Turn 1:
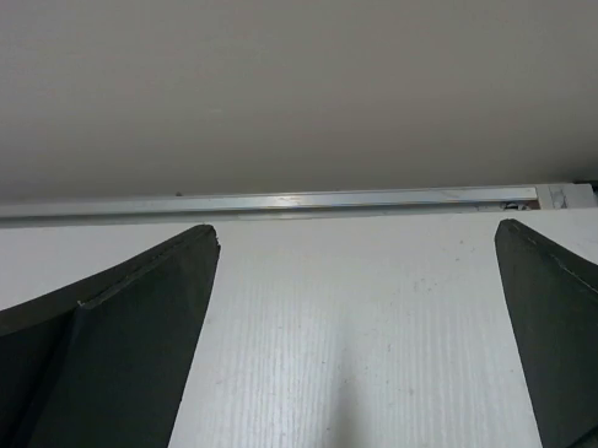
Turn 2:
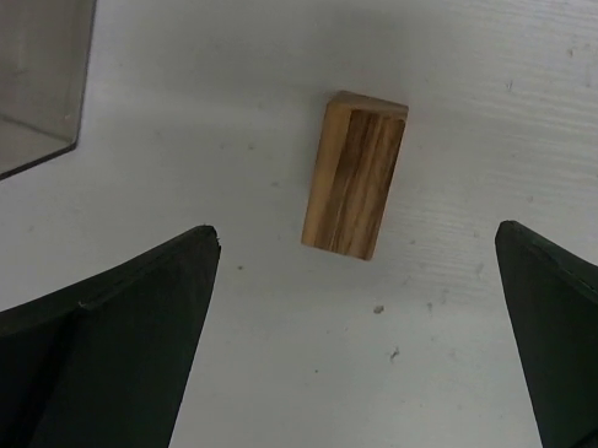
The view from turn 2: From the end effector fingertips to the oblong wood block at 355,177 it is 3.8 centimeters.
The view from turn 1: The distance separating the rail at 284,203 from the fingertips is 18.2 centimeters.
